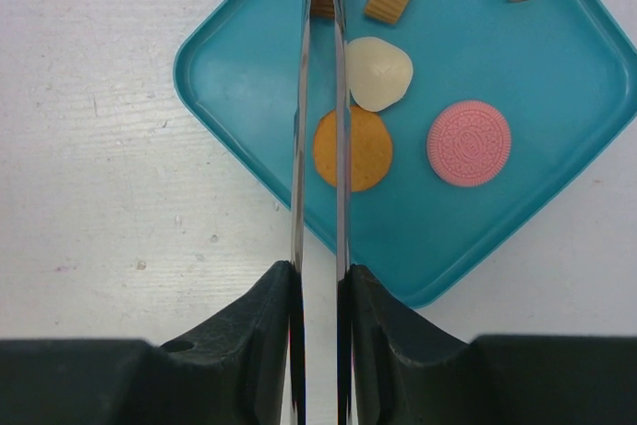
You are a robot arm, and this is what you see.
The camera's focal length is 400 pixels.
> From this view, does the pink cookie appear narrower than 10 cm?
yes
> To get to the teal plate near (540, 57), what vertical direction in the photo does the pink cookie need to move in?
up
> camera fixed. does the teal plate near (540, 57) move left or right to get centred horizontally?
left
